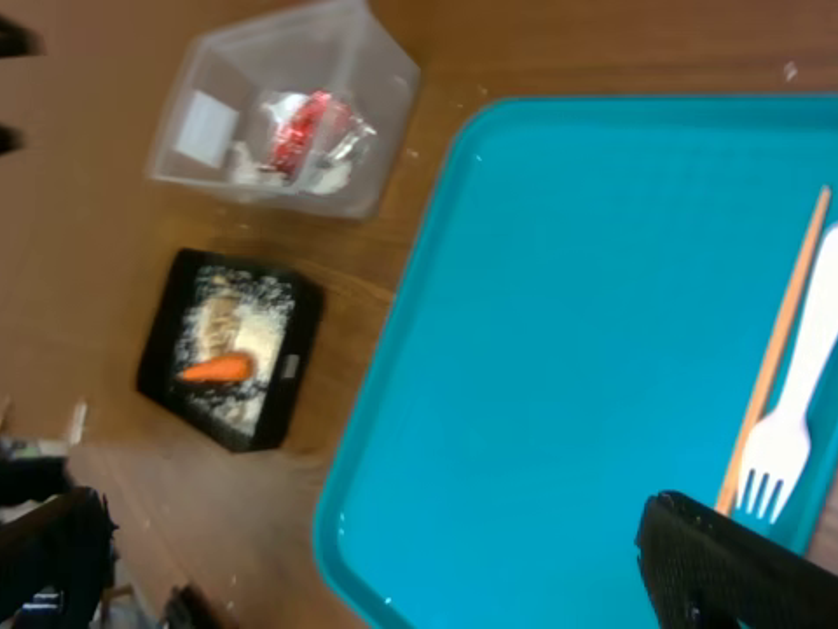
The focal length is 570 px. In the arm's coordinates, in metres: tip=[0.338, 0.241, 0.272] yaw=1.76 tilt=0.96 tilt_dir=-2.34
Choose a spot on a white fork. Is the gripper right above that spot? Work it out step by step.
White fork: pixel (776, 451)
Spot straight below the gripper: (710, 504)
Error right in the picture ≈ 0.035 m
Error up in the picture ≈ 0.026 m
Picture right, in the arm's axes = (cos(yaw), sin(yaw)) = (cos(1.76), sin(1.76)) = (-0.188, 0.982)
Picture up, in the arm's axes = (-sin(yaw), cos(yaw)) = (-0.982, -0.188)
Move = error right * picture right + error up * picture up = 0.035 * (-0.188, 0.982) + 0.026 * (-0.982, -0.188) = (-0.032, 0.029) m
Target = tip + move = (0.338, 0.241) + (-0.032, 0.029) = (0.306, 0.270) m
Length of the move = sqrt((-0.032)^2 + 0.029^2) = 0.043 m
Lined up (within 0.02 m)? 0.043 >= 0.02, so no
